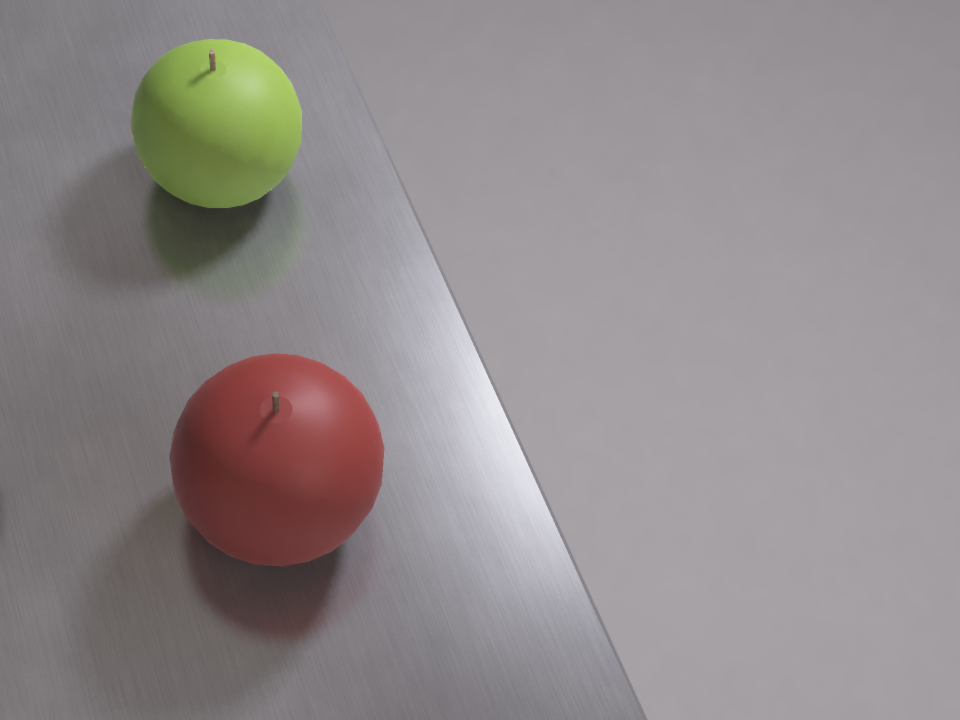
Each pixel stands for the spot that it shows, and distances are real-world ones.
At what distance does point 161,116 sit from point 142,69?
10.0 centimetres

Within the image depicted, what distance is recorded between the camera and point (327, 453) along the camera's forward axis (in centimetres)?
51.4

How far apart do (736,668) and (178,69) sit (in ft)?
3.234

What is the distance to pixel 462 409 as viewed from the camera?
60.8 cm

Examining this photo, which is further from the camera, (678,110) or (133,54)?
(678,110)

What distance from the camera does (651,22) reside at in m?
1.883

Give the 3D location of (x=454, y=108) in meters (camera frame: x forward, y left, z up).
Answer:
(1.771, 0.031, 0.304)

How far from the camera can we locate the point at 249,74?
60.9 cm

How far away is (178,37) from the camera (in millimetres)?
705

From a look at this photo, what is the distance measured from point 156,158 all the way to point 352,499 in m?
0.184

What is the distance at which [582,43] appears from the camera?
1851 mm

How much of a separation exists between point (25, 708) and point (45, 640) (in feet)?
0.085

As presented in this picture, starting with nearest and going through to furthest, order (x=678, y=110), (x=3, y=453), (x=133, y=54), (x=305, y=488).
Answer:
(x=305, y=488)
(x=3, y=453)
(x=133, y=54)
(x=678, y=110)

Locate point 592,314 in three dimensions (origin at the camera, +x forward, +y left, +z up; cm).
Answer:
(162.6, -12.5, 5.1)

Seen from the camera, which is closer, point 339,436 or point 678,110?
point 339,436

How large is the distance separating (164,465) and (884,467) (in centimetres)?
112.5

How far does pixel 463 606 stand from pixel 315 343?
133mm

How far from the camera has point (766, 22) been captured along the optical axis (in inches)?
74.96

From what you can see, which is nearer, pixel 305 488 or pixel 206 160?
pixel 305 488

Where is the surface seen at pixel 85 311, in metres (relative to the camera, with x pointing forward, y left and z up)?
(0.616, 0.166, 0.020)

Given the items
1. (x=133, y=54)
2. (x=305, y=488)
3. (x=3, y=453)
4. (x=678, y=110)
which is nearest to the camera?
(x=305, y=488)

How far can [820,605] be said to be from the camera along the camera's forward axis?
57.55 inches

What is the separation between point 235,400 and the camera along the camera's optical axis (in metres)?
0.518
